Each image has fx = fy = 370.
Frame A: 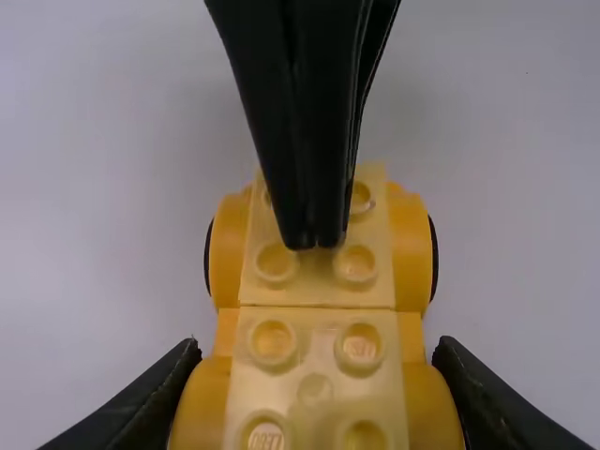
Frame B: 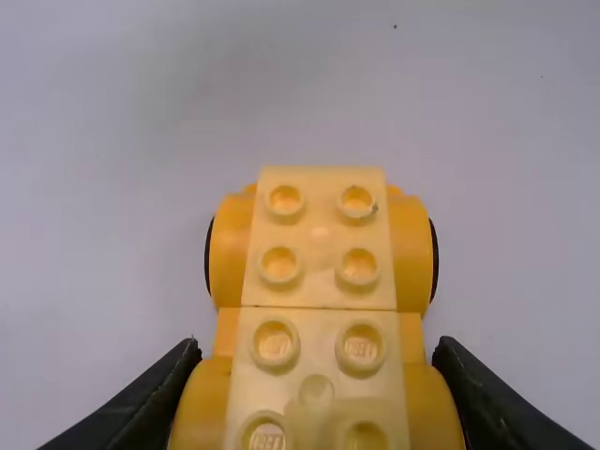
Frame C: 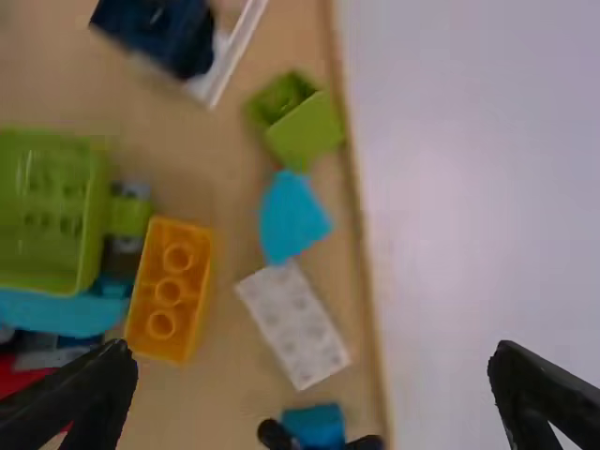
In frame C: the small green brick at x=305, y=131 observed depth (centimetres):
16.5
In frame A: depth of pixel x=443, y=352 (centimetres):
8.5
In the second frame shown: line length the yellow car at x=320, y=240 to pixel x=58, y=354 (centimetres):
9.7
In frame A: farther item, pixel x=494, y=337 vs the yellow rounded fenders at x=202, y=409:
pixel x=494, y=337
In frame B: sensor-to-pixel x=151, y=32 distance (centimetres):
20.9
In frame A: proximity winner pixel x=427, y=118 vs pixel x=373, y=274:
pixel x=373, y=274
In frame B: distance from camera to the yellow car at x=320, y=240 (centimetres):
8.2
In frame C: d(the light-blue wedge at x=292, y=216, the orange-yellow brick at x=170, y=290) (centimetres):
6.7
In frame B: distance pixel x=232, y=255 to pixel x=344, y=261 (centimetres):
2.8
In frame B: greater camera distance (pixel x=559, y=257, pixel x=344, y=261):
pixel x=559, y=257
